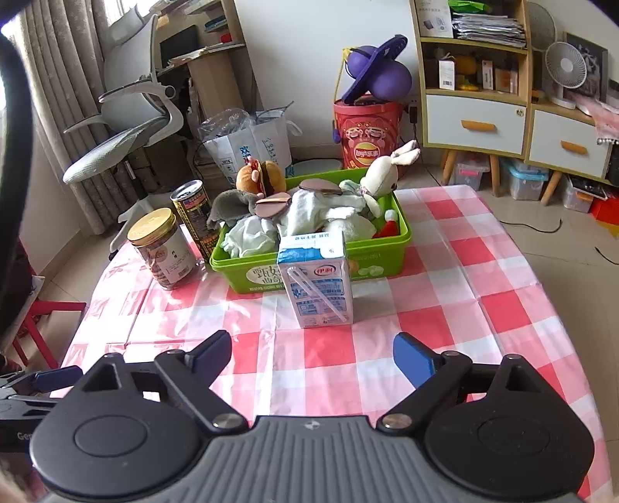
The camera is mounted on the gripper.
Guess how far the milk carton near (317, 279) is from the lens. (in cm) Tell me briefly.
The depth of the milk carton near (317, 279) is 27.6 centimetres.
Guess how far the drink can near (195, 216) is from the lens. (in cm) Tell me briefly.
The depth of the drink can near (195, 216) is 39.5 centimetres.
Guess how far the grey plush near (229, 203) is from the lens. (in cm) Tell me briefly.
The depth of the grey plush near (229, 203) is 39.5 centimetres.
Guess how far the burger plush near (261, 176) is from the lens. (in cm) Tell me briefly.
The depth of the burger plush near (261, 176) is 40.6 centimetres.
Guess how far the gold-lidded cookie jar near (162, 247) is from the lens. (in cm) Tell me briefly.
The depth of the gold-lidded cookie jar near (162, 247) is 38.3 centimetres.
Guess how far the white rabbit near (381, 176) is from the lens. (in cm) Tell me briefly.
The depth of the white rabbit near (381, 176) is 36.3 centimetres.
